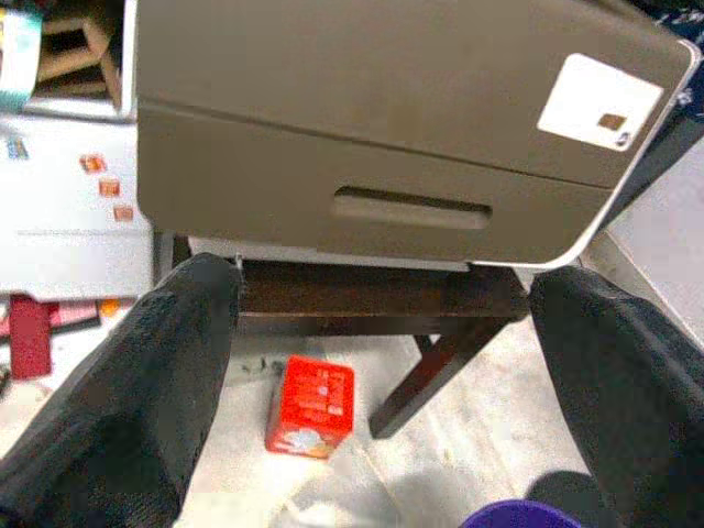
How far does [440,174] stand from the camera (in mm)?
286

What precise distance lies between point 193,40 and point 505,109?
0.175 metres

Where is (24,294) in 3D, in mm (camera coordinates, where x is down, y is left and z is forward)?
(47, 458, 622)

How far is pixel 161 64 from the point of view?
21.6 cm

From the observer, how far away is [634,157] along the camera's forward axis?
1.008 ft

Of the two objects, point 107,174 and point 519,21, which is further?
point 107,174

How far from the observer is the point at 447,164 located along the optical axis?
0.926 ft

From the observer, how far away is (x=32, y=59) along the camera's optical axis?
0.358 metres

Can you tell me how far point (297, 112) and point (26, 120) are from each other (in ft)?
0.962

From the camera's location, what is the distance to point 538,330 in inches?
3.99

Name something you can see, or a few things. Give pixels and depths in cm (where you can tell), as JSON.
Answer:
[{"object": "dark wooden stool", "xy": [435, 356]}, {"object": "small red box", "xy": [312, 405], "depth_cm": 67.9}]

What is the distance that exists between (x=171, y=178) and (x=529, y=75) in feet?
0.699

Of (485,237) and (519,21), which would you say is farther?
(485,237)

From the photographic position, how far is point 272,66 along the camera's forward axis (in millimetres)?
225

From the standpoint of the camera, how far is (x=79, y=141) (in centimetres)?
41.8

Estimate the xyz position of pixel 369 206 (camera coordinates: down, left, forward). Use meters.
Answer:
(-0.036, -0.011, 0.300)

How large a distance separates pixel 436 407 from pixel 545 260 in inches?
23.34

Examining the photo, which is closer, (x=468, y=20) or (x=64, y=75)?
(x=468, y=20)
